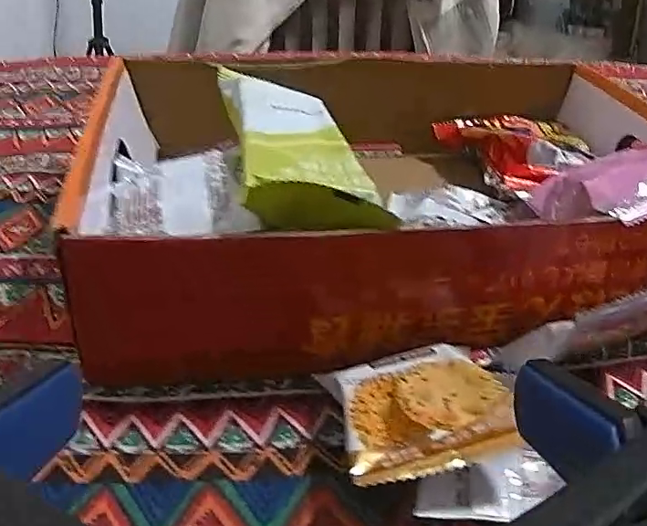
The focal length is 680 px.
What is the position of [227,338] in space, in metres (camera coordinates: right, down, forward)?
(-0.035, 0.028, 0.247)

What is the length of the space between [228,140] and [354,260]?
0.23m

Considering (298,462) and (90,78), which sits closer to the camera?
(298,462)

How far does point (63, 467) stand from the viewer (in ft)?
0.71

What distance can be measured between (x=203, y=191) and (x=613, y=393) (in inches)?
7.31

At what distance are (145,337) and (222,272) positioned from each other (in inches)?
1.59

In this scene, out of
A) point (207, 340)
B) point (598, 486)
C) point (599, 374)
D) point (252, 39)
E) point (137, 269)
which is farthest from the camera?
point (252, 39)

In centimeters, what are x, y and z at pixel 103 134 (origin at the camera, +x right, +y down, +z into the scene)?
(-10.3, -5.9, 30.5)

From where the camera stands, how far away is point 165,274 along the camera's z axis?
226mm

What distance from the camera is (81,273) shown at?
222 mm

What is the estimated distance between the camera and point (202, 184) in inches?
9.90

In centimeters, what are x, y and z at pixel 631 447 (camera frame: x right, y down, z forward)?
(4.2, 2.6, 8.5)

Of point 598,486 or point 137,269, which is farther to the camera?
point 137,269

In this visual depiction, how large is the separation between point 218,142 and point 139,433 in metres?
0.24

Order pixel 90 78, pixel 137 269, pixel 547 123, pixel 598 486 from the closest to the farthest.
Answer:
pixel 598 486 < pixel 137 269 < pixel 547 123 < pixel 90 78

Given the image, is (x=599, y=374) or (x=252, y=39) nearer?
(x=599, y=374)

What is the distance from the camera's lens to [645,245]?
26.0cm

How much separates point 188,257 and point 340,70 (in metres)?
0.24

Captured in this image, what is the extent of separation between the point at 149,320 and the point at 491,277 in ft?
0.42

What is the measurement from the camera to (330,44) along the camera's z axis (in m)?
1.20

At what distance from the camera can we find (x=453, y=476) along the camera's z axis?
0.21 m

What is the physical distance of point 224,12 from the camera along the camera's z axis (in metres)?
1.09

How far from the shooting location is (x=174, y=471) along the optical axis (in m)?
0.22
